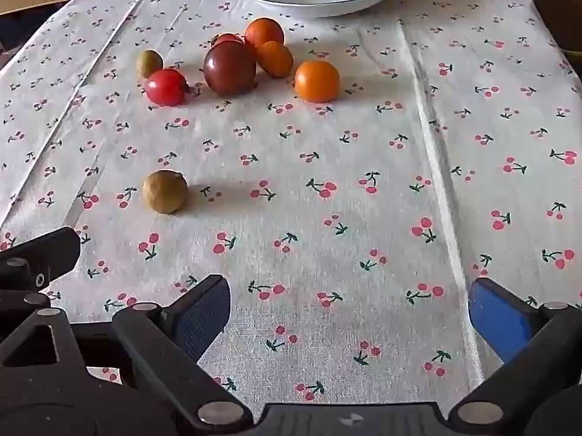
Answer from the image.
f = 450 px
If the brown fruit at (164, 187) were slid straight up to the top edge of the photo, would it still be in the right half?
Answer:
No
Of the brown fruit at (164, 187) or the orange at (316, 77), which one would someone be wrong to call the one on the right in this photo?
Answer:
The brown fruit
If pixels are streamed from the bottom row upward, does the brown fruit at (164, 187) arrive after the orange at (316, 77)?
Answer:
No
